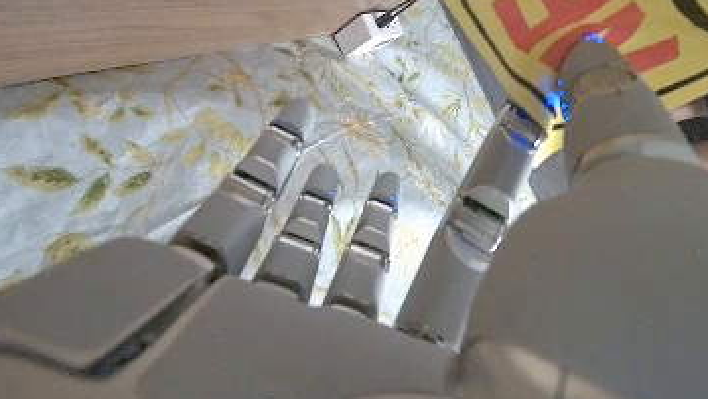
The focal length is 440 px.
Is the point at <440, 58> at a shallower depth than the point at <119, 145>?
nope
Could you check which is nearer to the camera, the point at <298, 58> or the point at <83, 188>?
Closer: the point at <83, 188>
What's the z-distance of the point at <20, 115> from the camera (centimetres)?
Approximately 40.2 cm.
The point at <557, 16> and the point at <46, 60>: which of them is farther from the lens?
Looks like the point at <46, 60>.
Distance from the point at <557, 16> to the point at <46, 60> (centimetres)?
Roughly 43.6 cm.
